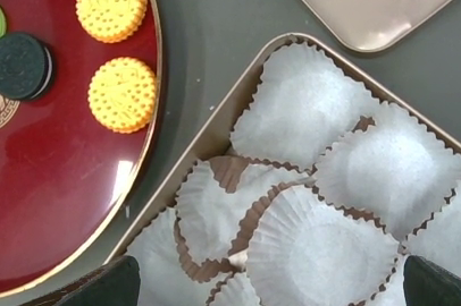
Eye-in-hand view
Within the frame, could more equal-width items be lined up side by side to the left of the dark-red plate at (27, 178) than to its right?

no

If the robot grabbed at the view's centre and missed the dark-red plate at (27, 178), which way should the next attempt move, left or right?

left

